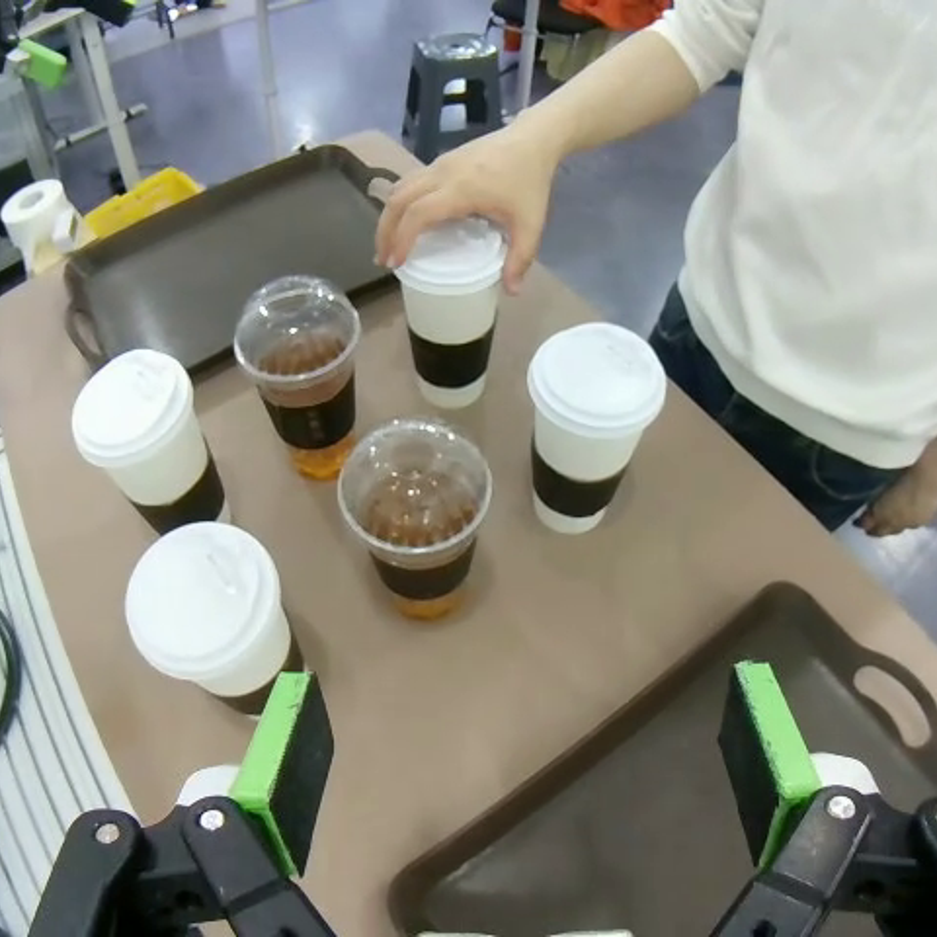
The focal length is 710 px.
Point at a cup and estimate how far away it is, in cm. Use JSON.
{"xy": [594, 379], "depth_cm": 44.0}
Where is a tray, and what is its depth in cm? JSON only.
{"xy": [619, 838], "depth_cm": 44.1}
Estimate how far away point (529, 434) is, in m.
0.621
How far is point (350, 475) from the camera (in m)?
0.412
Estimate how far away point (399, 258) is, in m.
0.491
